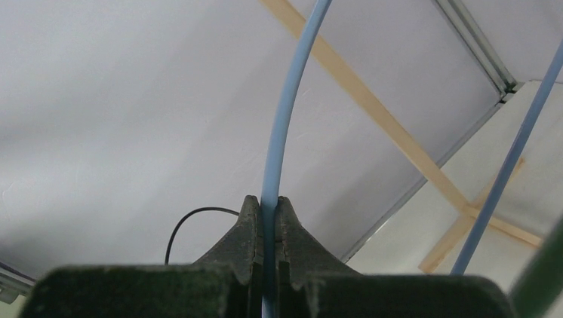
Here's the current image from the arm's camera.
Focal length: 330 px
### I need to know if the surface at (43, 93) is closer than 1000 millimeters to the camera. Reply YES or NO.
YES

### Is it the surface at (482, 249) or the surface at (230, 112) that's closer to the camera?
the surface at (482, 249)

### Report the depth value at the surface at (290, 19).
405 millimeters

### What distance is there between the surface at (482, 249) and the surface at (290, 19)?
489 millimeters

### Quick one: the surface at (8, 243) nearer the lens than the surface at (497, 265)? Reply YES or NO.
NO

### Find the depth of the surface at (164, 126).
651 millimeters

